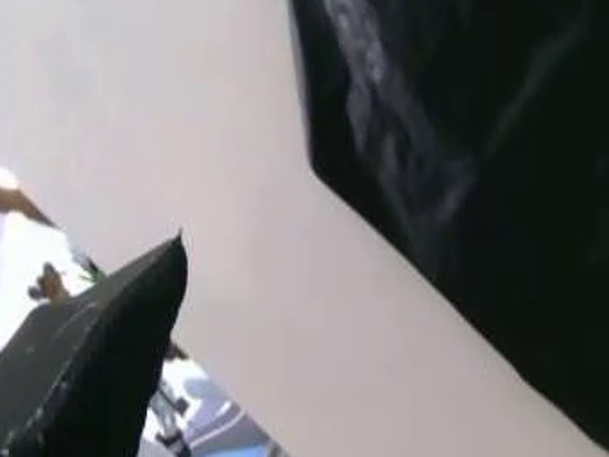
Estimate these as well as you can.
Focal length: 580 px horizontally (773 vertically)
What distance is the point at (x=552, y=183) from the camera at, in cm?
approximately 36.3 cm

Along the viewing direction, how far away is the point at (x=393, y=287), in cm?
approximately 54.2 cm

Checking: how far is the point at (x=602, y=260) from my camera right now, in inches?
approximately 14.6 in

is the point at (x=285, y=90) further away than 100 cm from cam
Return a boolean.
false

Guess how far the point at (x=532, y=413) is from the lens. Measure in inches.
approximately 20.8 in

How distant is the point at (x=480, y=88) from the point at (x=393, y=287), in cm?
approximately 21.4 cm

